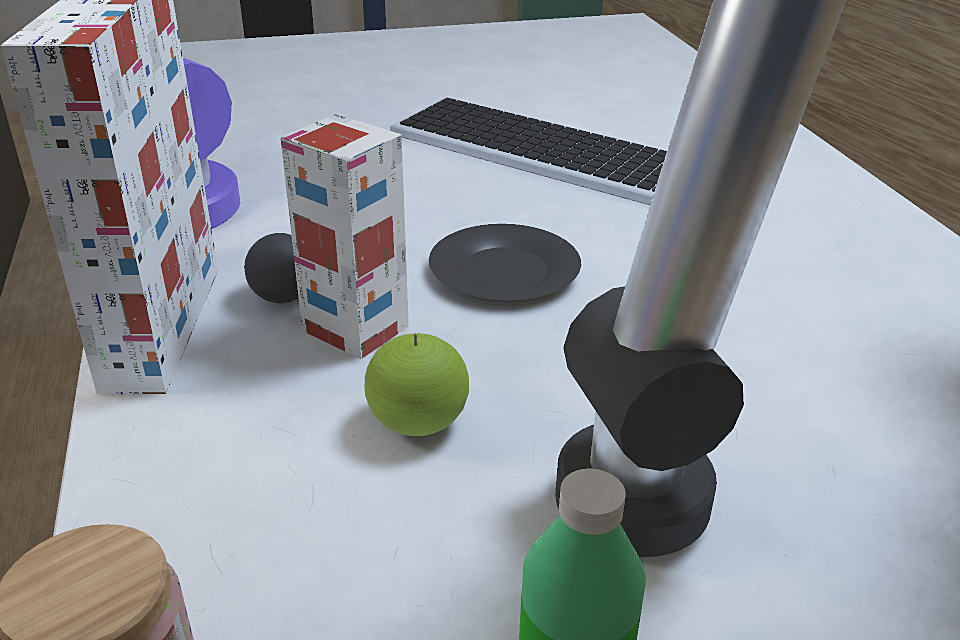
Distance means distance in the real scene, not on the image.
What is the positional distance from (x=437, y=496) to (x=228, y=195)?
0.494 metres

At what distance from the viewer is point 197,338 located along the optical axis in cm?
84.6

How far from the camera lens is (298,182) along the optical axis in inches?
30.05

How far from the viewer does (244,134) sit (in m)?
1.238

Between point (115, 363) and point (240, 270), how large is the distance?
0.697 feet

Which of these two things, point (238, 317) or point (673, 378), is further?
point (238, 317)

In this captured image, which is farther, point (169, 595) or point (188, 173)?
point (188, 173)

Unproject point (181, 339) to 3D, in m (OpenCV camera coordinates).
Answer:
(-0.262, 0.017, 0.820)

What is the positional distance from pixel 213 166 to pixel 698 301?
697 millimetres

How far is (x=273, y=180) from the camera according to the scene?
1.122m

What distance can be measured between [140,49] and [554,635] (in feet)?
1.757

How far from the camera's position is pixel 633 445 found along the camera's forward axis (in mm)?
579

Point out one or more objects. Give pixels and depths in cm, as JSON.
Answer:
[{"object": "plate", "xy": [504, 262], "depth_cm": 95.8}, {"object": "keyboard", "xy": [538, 147], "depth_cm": 117.1}]

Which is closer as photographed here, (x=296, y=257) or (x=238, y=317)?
(x=296, y=257)

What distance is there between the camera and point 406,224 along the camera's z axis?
103.3cm

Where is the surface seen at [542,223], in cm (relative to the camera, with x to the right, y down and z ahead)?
(7.0, -10.7, 103.8)

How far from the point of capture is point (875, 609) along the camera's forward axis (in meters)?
0.603

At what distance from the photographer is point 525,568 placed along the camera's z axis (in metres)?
0.462
